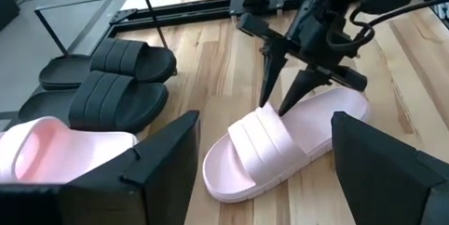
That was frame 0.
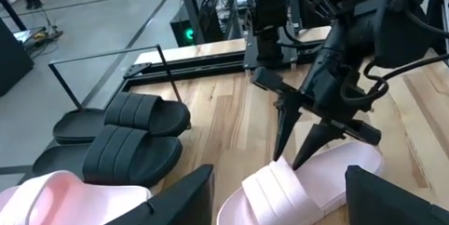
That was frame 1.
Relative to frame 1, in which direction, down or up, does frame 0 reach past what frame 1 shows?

Down

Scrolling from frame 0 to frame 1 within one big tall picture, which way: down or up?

Up

